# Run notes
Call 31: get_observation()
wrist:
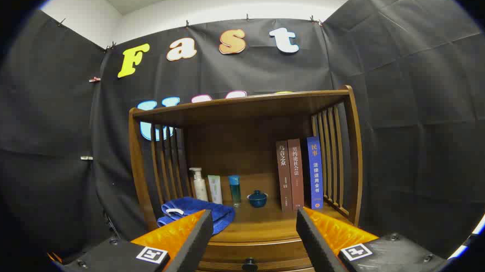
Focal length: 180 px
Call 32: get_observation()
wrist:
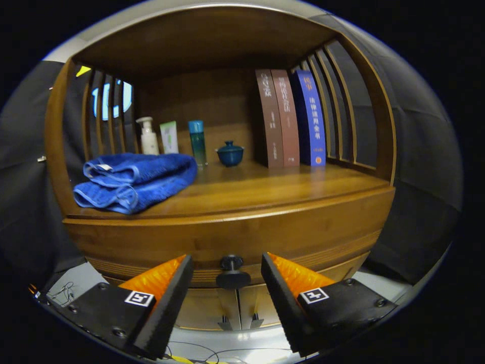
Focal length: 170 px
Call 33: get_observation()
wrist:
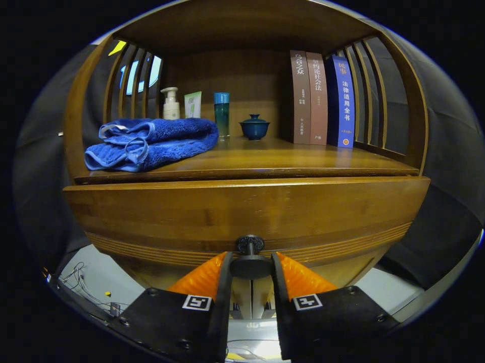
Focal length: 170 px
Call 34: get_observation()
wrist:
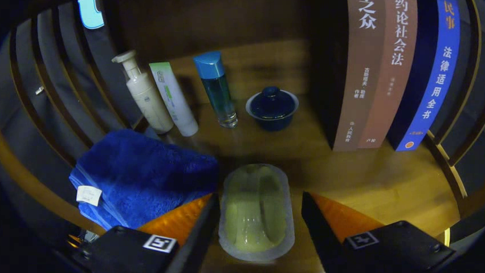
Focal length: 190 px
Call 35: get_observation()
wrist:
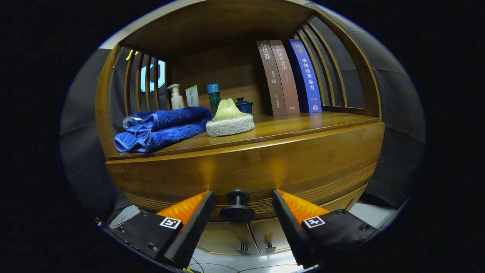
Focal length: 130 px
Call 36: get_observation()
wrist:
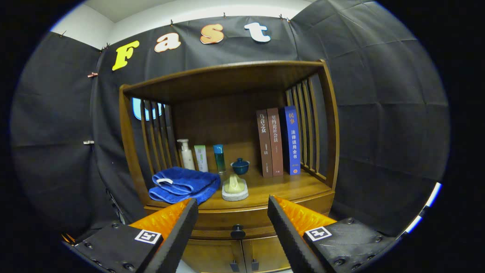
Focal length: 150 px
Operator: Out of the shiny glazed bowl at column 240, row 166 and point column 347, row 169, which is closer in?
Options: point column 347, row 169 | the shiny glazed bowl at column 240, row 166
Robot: the shiny glazed bowl at column 240, row 166
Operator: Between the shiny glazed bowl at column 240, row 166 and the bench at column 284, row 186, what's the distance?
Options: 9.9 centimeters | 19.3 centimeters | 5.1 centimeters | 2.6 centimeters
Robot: 19.3 centimeters
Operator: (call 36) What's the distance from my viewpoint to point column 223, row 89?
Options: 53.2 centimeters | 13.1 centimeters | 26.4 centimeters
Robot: 53.2 centimeters
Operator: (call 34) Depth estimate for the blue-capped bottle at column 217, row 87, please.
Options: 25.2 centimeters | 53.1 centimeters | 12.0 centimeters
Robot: 25.2 centimeters
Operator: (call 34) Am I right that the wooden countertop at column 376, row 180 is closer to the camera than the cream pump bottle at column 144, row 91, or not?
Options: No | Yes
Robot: Yes
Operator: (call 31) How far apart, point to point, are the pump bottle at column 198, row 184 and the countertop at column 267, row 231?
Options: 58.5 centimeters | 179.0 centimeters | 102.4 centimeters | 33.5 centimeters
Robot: 33.5 centimeters
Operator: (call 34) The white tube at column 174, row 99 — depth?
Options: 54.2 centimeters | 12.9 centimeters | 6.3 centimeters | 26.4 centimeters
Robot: 26.4 centimeters
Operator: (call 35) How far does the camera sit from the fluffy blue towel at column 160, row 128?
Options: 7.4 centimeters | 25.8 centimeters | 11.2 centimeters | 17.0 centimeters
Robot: 17.0 centimeters
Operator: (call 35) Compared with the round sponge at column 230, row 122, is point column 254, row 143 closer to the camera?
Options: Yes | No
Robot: Yes
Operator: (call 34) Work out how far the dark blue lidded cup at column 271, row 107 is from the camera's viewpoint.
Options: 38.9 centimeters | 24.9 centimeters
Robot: 24.9 centimeters
